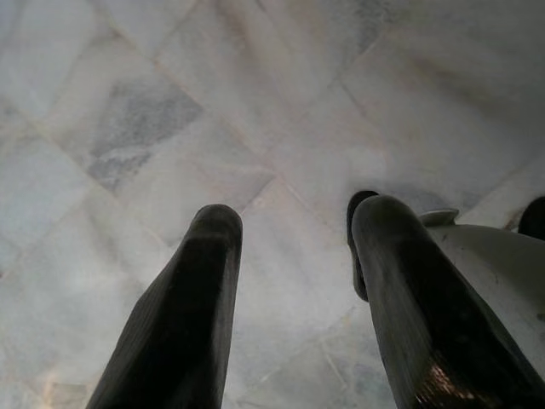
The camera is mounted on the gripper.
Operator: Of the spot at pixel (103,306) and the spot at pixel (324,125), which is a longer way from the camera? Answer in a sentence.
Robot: That's the spot at pixel (103,306).
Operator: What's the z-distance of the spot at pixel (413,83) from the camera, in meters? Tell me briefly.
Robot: About 0.601 metres.
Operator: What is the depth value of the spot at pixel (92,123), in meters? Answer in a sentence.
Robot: It's roughly 0.683 metres from the lens.
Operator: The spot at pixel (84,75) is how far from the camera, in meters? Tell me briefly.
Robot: Around 0.676 metres.
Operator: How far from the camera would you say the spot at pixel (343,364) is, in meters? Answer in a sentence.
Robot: That's 0.660 metres.
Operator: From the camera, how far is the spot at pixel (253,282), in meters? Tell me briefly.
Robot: 0.669 metres.
